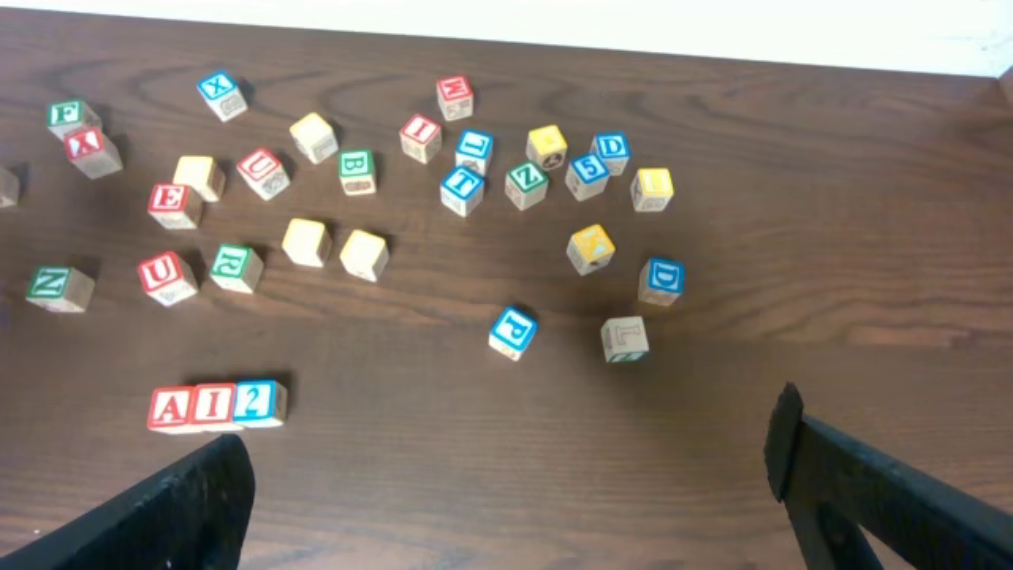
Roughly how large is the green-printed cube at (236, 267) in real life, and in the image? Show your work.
Real size ≈ 4.0 cm
Edges: (231, 290), (243, 245)
Size in pixels = √((243 − 231)² + (290 − 245)²) = 47 px
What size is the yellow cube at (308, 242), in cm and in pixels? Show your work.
Real size ≈ 3.8 cm
Edges: (285, 235), (329, 249)
Size in pixels = √((329 − 285)² + (249 − 235)²) = 46 px
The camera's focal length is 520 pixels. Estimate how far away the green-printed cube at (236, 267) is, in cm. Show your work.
Distance = focal length × real size ÷ size in pixels = 520 × 4.0 ÷ 47 = 44.3 cm
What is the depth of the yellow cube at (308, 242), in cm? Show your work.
Distance = focal length × real size ÷ size in pixels = 520 × 3.8 ÷ 46 = 43.0 cm
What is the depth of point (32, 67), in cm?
54.2
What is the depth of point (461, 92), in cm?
52.4
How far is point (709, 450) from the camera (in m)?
0.424
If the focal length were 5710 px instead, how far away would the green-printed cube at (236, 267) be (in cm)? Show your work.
Distance = focal length × real size ÷ size in pixels = 5710 × 4.0 ÷ 47 = 486.0 cm
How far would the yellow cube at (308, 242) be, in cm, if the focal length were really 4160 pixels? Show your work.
Distance = focal length × real size ÷ size in pixels = 4160 × 3.8 ÷ 46 = 343.7 cm
